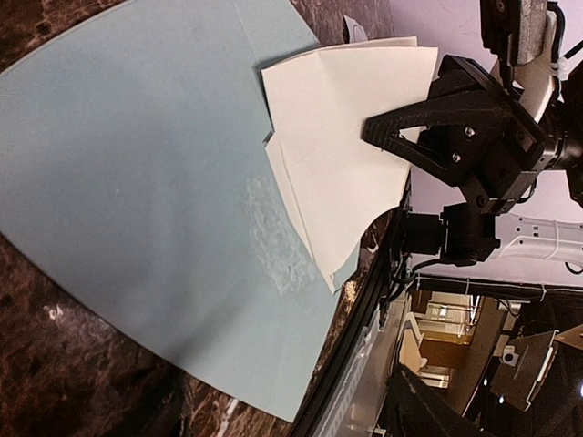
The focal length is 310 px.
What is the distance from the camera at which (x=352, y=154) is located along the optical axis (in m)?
0.175

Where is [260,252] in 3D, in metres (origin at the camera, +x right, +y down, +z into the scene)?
(-0.010, 0.014, 0.132)

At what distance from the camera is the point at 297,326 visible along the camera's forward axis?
17.1cm

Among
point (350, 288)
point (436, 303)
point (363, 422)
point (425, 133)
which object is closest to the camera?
point (425, 133)

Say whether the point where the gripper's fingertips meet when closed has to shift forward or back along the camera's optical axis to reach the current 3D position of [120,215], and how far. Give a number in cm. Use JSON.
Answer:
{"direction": "back", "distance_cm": 2.0}

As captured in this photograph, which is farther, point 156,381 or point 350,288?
point 350,288

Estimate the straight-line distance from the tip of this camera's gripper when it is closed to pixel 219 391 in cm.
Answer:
3.8

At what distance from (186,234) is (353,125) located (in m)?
0.112

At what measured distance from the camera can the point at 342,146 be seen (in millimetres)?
168

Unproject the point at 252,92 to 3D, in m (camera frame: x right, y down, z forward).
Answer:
(-0.012, -0.051, 0.119)

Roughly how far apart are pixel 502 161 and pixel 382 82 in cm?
8.9

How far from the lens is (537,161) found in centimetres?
13.2

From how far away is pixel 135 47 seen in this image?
0.069 meters

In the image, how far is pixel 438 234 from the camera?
1.366 feet

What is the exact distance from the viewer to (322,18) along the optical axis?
0.177 meters

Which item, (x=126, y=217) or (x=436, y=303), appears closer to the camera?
(x=126, y=217)

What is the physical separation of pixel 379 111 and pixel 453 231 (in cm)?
31.1

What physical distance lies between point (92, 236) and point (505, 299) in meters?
0.808

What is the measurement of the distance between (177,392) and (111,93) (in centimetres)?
8.1

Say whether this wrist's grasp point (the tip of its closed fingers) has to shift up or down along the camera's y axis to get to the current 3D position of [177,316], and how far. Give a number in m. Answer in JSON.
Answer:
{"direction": "up", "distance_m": 0.024}

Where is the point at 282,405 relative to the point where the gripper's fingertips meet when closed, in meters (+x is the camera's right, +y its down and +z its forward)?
(-0.003, 0.056, 0.071)

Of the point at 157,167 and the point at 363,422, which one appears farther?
the point at 363,422

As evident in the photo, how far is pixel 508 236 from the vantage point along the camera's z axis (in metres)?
0.355

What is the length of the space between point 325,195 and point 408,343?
0.719 m

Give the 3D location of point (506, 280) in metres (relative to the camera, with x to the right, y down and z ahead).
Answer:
(0.522, 0.144, 0.597)

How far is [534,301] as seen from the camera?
1.852ft

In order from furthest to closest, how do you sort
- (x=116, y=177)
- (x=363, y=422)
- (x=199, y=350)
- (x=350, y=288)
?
(x=363, y=422)
(x=350, y=288)
(x=199, y=350)
(x=116, y=177)
